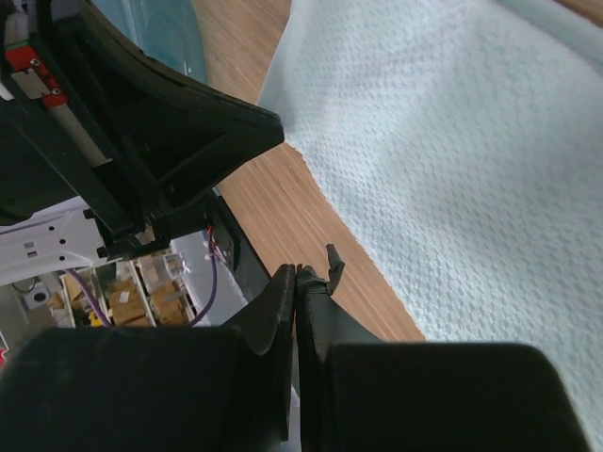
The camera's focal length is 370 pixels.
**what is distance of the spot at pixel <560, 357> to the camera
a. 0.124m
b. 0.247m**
a

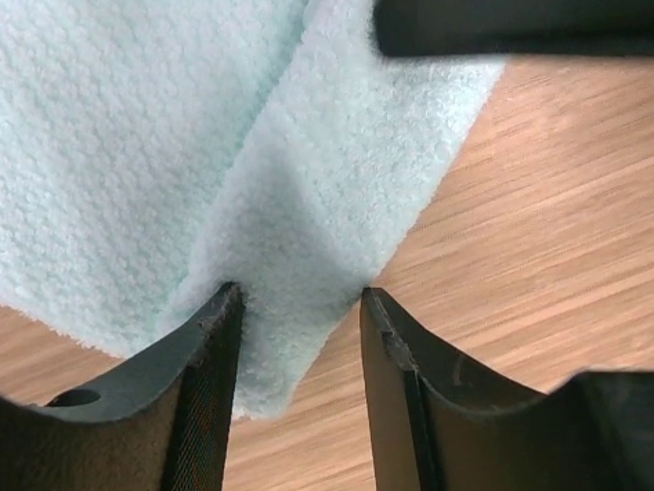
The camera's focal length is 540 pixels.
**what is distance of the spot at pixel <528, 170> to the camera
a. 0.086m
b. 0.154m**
b

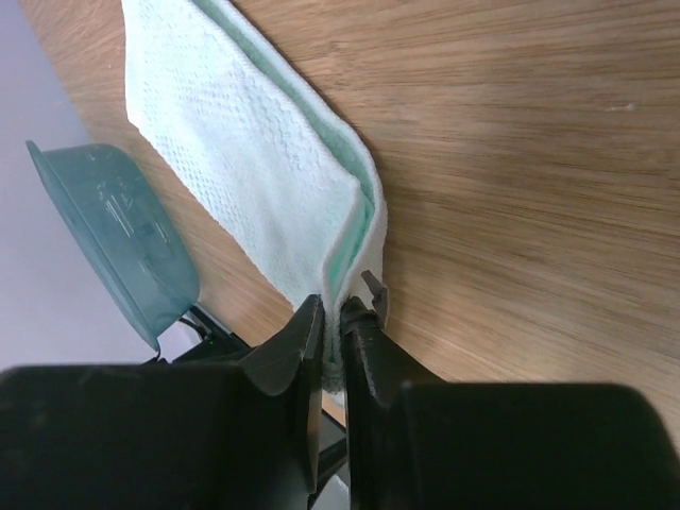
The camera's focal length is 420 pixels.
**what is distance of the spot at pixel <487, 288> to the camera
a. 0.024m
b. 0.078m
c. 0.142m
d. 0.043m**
c

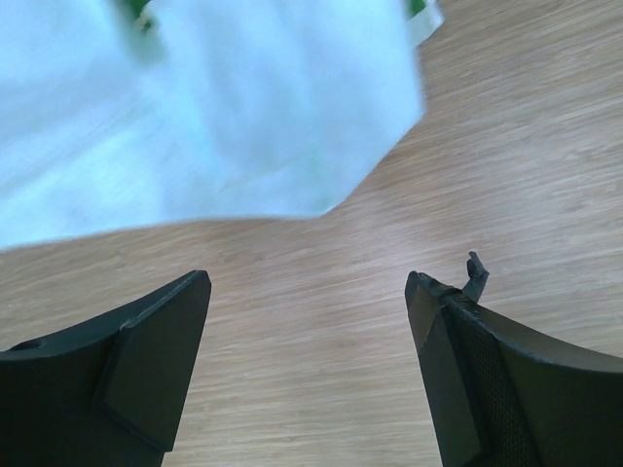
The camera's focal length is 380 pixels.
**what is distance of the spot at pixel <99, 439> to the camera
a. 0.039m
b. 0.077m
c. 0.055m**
b

